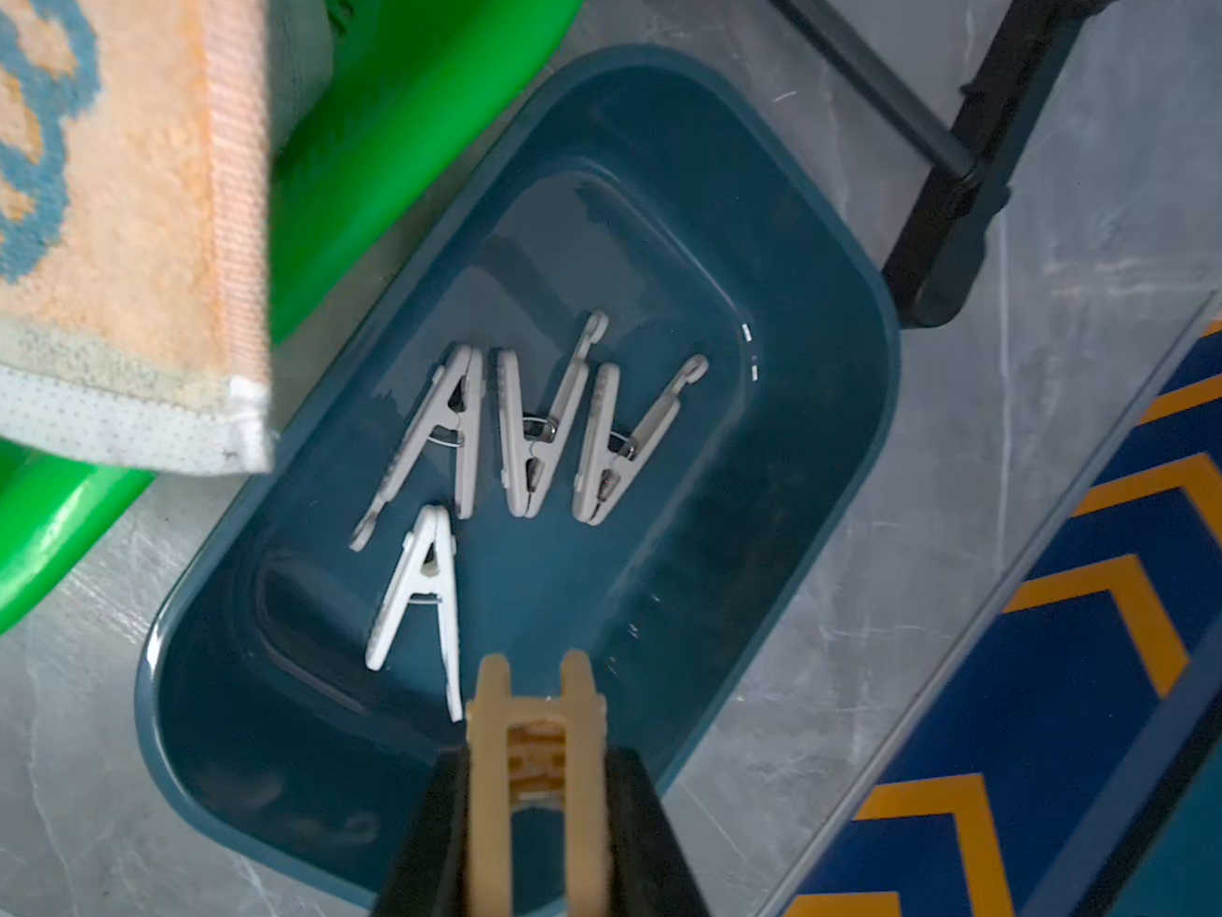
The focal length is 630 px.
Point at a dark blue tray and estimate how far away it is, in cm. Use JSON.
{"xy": [777, 270], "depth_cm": 23.5}
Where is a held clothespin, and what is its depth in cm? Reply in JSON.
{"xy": [489, 850], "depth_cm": 7.1}
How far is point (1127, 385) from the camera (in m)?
0.374
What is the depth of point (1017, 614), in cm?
42.8
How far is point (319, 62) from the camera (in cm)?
19.2
